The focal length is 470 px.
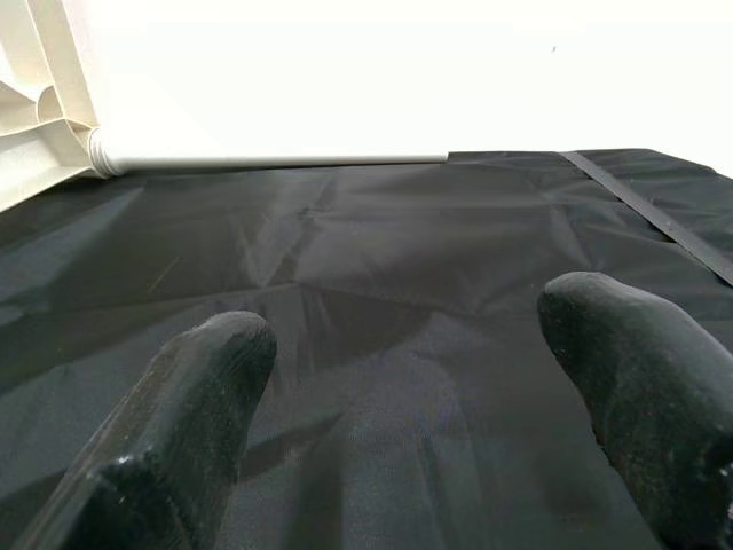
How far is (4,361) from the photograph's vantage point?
8.44 inches

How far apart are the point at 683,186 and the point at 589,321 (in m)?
0.472

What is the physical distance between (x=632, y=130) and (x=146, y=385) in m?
0.554

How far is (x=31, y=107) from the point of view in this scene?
16.07 inches

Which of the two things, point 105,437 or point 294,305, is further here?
point 294,305

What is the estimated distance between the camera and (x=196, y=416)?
2.67 inches

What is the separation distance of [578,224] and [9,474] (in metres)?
0.379

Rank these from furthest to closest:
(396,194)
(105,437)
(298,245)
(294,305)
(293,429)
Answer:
(396,194)
(298,245)
(294,305)
(293,429)
(105,437)

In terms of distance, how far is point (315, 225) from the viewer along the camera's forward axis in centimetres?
36.2

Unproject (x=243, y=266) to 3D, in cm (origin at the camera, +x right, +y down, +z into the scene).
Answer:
(-8.1, -0.2, 30.5)

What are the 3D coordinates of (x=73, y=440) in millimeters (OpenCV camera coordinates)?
(-113, 66, 177)

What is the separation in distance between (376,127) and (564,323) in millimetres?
437

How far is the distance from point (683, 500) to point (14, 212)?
46.7cm

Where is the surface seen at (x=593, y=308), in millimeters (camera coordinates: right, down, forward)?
(41, 7, 83)

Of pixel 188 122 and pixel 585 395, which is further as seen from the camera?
pixel 188 122

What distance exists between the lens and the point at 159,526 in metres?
0.061

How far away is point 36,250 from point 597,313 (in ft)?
1.194

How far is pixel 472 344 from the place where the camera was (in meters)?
0.226

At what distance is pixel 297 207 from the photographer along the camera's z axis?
1.294ft

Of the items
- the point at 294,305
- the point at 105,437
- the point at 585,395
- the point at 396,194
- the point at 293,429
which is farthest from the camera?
the point at 396,194

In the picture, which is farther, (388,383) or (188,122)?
(188,122)

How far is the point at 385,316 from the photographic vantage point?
0.248 metres

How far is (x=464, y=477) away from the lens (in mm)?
159
